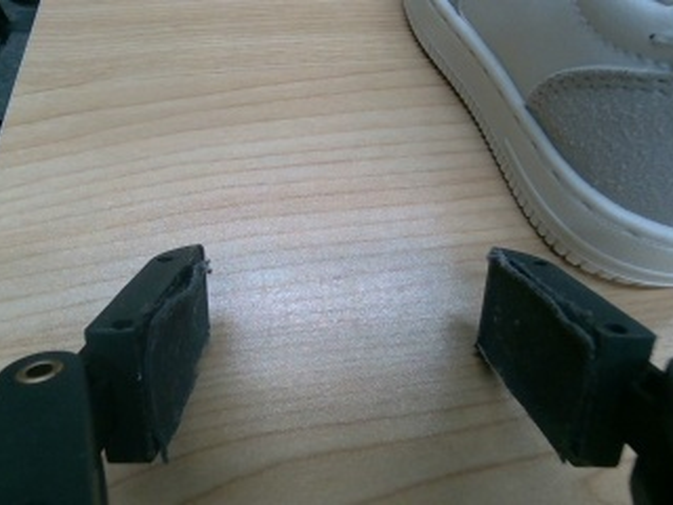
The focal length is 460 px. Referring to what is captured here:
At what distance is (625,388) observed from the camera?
0.07m

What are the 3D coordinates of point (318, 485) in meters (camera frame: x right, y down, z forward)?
(-0.004, 0.048, 0.093)

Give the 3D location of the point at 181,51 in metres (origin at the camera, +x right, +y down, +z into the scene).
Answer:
(-0.054, -0.070, 0.156)

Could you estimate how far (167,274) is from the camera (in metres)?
0.08

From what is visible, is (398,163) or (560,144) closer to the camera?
(560,144)

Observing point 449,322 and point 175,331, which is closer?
point 175,331

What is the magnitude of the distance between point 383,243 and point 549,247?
44 millimetres

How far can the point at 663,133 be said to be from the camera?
9.0cm

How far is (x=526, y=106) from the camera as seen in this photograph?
0.382ft

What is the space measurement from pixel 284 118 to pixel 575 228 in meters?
0.09

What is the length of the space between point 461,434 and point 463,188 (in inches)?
2.64

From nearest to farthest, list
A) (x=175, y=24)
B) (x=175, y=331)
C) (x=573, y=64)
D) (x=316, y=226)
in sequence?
(x=175, y=331), (x=573, y=64), (x=316, y=226), (x=175, y=24)

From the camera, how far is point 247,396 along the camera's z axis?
0.10 meters

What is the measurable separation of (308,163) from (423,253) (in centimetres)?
4.3

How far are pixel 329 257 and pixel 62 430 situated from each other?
3.06 inches

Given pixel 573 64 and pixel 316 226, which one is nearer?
pixel 573 64

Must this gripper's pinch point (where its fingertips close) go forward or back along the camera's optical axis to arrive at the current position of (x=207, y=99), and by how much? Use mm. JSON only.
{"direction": "forward", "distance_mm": 31}

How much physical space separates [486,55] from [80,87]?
12.6 centimetres

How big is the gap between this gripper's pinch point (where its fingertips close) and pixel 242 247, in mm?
28

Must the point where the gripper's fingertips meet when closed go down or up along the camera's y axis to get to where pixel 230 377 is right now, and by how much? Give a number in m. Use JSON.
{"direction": "down", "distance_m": 0.021}

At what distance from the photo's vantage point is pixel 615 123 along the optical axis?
0.313 feet

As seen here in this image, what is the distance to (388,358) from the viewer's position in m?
0.11

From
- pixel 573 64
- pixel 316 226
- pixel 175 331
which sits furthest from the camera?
pixel 316 226

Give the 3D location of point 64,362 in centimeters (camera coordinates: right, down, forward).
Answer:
(-3.8, 1.5, 6.0)

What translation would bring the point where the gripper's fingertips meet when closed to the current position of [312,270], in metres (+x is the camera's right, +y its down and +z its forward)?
(-0.008, -0.003, 0.003)

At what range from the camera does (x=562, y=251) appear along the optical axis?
4.83 inches

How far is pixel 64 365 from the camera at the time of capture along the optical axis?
0.196 ft
